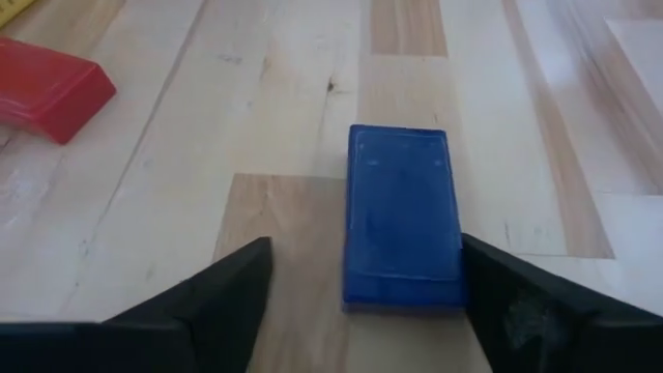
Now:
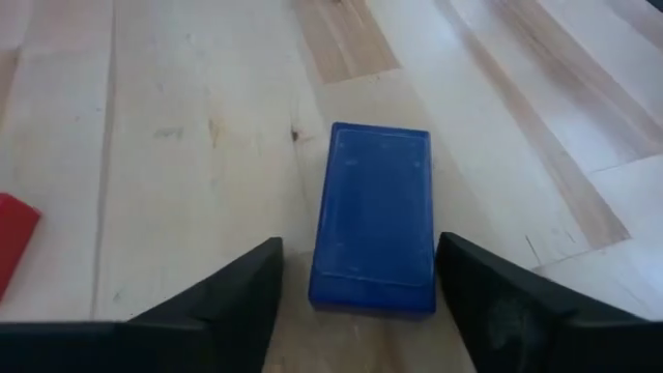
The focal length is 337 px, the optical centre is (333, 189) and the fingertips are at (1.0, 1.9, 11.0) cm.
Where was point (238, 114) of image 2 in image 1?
[290, 58]
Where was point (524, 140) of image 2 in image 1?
[541, 147]
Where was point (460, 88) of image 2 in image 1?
[496, 89]
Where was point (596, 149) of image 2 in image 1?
[613, 174]
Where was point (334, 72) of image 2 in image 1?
[384, 45]
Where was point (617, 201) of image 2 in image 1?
[614, 225]
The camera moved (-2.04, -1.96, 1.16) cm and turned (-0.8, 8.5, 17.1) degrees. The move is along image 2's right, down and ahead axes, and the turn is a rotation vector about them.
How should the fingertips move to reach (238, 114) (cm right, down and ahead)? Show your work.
In image 1: (290, 58)
Lens distortion: small
Corrected for the turn = (290, 58) rotated by (0.8, -8.5, -17.1) degrees = (199, 74)
Parallax in y = 74 - 114 = -40 px
Pixels from centre = 74 - 189 = -115 px
Depth = (focal length * move down - pixels from centre * move ahead) / parallax = (337 * (-1.96) - (-115) * 1.16) / (-40) = (-660.52 - (-133.4)) / (-40) = -527.12 / (-40) = 13.2 cm
Right of the camera = (x - centre x) * depth / focal length = (238 - 333) * 13.2 / 337 = -3.7 cm
Down from the camera = (y - centre y) * depth / focal length = (114 - 189) * 13.2 / 337 = -2.9 cm
Offset = (right, down, depth) - fingertips = (-3.7, -2.9, 13.2) - (1.0, 1.9, 11.0) = (-4.7, -4.8, 2.2) cm
Between the fingers? no
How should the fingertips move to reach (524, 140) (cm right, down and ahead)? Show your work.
In image 1: (541, 147)
Lens distortion: small
Corrected for the turn = (541, 147) rotated by (0.8, -8.5, -17.1) degrees = (458, 97)
Parallax in x = 458 - 524 = -66 px
Pixels from centre = 458 - 333 = 125 px
Depth = (focal length * move right - pixels from centre * move ahead) / parallax = (337 * (-2.04) - 125 * 1.16) / (-66) = (-687.48 - 145) / (-66) = -832.48 / (-66) = 12.6 cm
Right of the camera = (x - centre x) * depth / focal length = (524 - 333) * 12.6 / 337 = 7.1 cm
Down from the camera = (y - centre y) * depth / focal length = (140 - 189) * 12.6 / 337 = -1.8 cm
Offset = (right, down, depth) - fingertips = (7.1, -1.8, 12.6) - (1.0, 1.9, 11.0) = (6.1, -3.7, 1.6) cm
Between the fingers? no
